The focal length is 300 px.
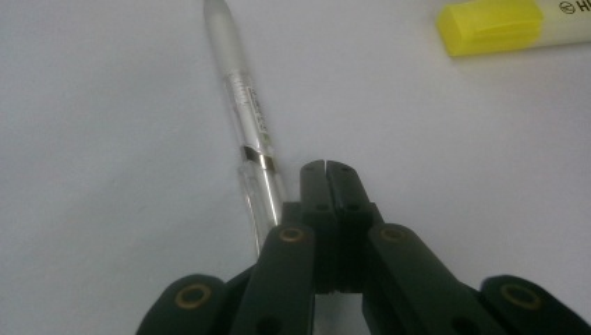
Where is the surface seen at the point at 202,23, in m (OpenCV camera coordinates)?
(-0.041, -0.064, 0.134)

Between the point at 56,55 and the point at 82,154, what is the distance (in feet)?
0.154

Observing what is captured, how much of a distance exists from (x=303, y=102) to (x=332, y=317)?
0.081 metres

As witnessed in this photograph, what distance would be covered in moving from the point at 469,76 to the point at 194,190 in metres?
0.131

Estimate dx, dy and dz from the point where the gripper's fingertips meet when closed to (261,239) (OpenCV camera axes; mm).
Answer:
(-22, 19, -7)

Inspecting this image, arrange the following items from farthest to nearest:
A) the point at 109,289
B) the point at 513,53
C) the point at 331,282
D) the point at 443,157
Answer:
1. the point at 513,53
2. the point at 443,157
3. the point at 109,289
4. the point at 331,282

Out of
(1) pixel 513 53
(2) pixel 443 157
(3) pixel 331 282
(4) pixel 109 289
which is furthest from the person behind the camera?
(1) pixel 513 53

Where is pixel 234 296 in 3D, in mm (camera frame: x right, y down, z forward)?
(-12, 26, 61)

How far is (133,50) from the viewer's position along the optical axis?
12.6 centimetres

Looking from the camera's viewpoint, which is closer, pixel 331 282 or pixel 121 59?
pixel 331 282

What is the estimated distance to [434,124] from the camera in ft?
0.420

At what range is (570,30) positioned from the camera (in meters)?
0.139

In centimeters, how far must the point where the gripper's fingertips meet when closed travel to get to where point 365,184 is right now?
1.7

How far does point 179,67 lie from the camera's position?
125mm

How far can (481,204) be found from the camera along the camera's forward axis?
0.387 ft

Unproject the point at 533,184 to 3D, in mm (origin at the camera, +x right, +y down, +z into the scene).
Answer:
(98, 7, 123)

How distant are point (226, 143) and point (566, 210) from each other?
139 mm

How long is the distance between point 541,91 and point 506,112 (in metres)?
0.024

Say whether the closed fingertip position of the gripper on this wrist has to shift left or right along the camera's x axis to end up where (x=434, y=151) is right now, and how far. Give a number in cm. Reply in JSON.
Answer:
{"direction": "right", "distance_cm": 4.7}

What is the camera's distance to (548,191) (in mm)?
123

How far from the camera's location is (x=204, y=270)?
0.100 meters

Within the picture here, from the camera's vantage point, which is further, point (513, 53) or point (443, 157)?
point (513, 53)

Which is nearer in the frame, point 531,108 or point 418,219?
point 418,219

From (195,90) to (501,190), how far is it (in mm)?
130

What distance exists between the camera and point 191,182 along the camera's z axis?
4.33 inches

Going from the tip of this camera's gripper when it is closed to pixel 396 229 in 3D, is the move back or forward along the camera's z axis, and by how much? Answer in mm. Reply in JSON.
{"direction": "back", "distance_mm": 40}

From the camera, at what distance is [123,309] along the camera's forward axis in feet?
0.310
